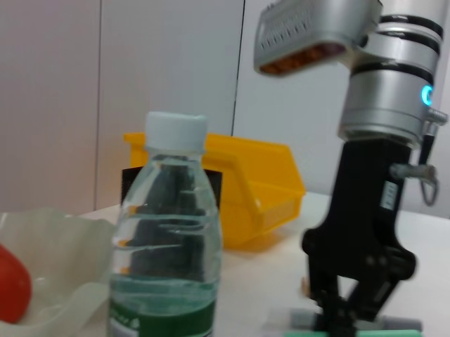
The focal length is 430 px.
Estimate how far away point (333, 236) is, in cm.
30.7
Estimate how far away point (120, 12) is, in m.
0.609
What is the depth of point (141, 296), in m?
0.209
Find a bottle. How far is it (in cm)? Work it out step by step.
Location: (167, 239)
Edge pixels: (118, 223), (220, 230)
Size in pixels = √((220 − 118)² + (230 − 223)²) = 102 px
True size ≈ 5.3 cm
Depth = focal length × true size ÷ size in pixels = 430 × 5.3 ÷ 102 = 22.3 cm
